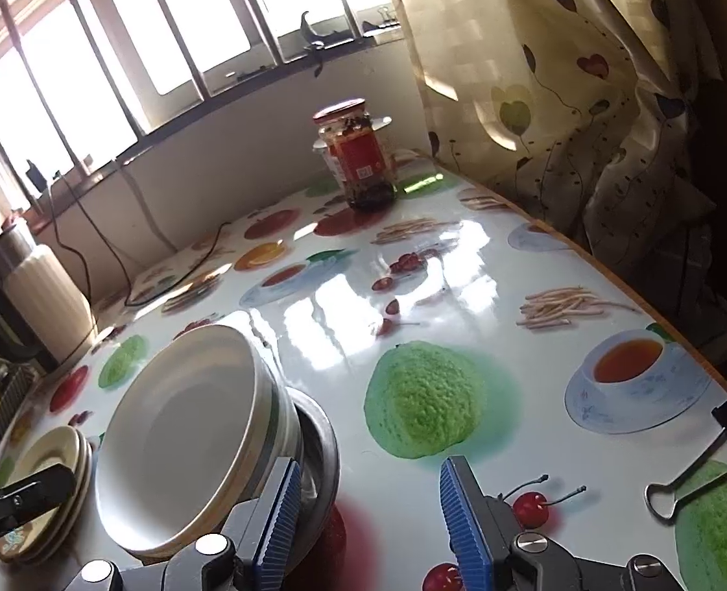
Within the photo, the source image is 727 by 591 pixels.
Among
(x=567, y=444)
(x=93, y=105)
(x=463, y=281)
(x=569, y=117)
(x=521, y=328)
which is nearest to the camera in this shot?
(x=567, y=444)

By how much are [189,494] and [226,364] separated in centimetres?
6.3

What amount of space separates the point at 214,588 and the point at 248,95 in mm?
703

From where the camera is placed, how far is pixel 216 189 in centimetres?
67.1

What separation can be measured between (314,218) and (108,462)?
0.426m

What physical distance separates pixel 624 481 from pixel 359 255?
310 mm

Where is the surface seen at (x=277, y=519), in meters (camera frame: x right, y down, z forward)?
(-0.020, 0.051, 0.080)

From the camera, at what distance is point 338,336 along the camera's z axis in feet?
0.992

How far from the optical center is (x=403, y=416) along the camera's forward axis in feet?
0.726

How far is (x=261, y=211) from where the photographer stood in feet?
2.176

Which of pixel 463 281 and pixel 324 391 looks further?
pixel 463 281

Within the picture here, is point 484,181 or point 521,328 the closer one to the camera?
point 521,328

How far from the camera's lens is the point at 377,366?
26.1 centimetres

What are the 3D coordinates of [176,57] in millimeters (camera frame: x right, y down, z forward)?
(-345, -467, 599)

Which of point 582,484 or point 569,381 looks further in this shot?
point 569,381

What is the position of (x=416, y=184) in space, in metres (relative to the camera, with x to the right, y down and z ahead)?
(0.068, -0.148, 0.512)

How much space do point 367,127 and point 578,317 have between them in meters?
0.322

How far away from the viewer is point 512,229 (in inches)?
13.40

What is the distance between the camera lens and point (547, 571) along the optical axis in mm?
56

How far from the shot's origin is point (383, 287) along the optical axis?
1.100 feet

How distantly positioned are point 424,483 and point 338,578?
0.064m

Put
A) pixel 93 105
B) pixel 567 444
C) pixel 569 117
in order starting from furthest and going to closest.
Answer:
pixel 93 105 → pixel 569 117 → pixel 567 444

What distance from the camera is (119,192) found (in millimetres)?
630
